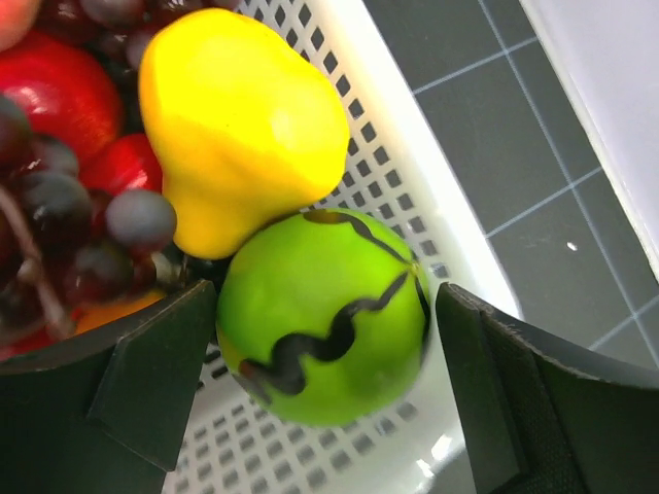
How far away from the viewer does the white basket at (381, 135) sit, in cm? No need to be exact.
15 cm.

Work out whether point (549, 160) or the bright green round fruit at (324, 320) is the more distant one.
Point (549, 160).

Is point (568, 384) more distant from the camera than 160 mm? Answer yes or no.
No.

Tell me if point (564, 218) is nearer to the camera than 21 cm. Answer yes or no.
No.

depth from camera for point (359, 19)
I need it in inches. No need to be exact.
6 in.

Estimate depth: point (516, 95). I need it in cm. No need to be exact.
29 cm.

